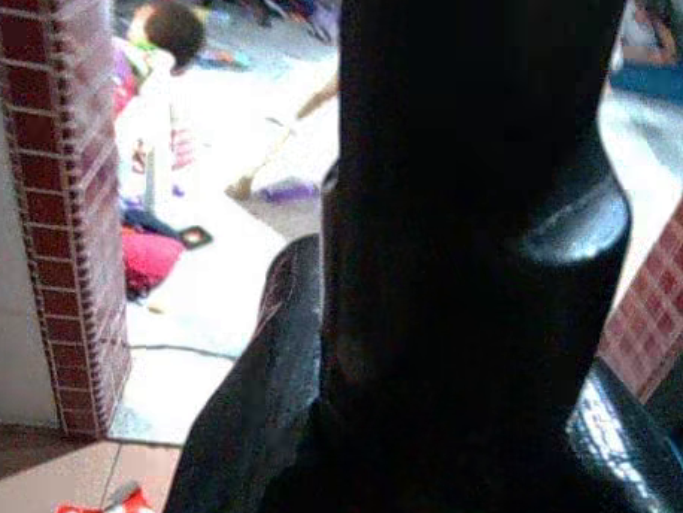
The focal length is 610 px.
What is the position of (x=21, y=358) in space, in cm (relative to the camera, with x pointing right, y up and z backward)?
(-45.2, -14.5, -87.5)

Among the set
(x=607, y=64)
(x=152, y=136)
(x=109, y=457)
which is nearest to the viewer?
(x=607, y=64)

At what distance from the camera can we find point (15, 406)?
3.093ft

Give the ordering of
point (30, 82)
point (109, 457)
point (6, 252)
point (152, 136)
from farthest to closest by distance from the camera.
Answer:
point (152, 136)
point (109, 457)
point (6, 252)
point (30, 82)

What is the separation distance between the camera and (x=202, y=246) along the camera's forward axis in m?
1.40

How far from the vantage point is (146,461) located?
0.97 m

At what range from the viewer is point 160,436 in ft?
3.29

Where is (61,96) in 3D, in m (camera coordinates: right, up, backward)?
(-0.279, 0.160, -0.618)

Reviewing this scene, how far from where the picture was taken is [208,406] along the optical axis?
0.217 ft

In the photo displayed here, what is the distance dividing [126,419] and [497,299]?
1.06m

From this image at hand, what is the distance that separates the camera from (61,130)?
640mm

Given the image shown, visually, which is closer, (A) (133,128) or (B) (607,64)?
(B) (607,64)

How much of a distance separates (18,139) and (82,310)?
250mm

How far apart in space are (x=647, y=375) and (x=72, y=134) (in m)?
0.88

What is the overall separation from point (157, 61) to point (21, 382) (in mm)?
644

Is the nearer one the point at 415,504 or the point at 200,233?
the point at 415,504

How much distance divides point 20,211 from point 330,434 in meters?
0.75

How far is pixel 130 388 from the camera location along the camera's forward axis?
3.499ft

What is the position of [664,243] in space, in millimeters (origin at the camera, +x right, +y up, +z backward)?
(521, 20, -956)

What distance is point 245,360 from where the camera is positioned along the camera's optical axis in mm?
69

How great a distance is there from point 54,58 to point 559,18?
641mm

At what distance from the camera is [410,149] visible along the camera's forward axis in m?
0.06

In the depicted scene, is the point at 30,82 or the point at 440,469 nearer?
the point at 440,469
